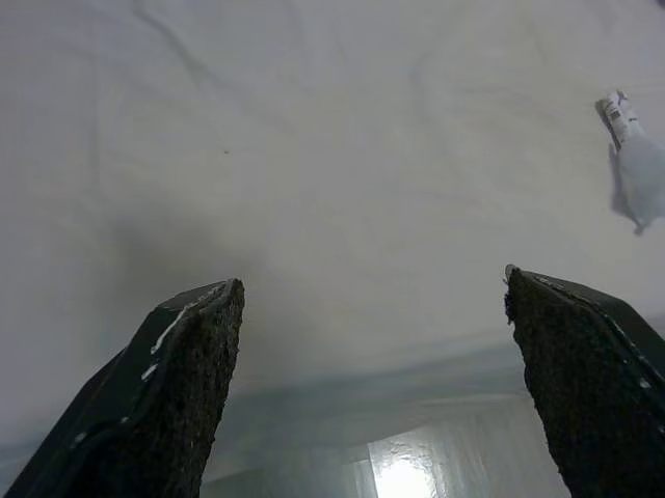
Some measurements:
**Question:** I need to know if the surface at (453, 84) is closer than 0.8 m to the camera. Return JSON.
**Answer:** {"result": true}

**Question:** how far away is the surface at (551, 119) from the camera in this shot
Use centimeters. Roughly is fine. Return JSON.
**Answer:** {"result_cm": 45}

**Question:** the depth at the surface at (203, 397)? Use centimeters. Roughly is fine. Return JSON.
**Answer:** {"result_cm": 8}

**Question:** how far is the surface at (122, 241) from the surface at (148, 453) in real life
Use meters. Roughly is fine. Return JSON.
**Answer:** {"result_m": 0.33}

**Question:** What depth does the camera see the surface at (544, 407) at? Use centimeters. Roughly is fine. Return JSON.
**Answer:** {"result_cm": 9}

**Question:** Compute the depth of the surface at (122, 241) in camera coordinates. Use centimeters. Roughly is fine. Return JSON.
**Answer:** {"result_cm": 35}

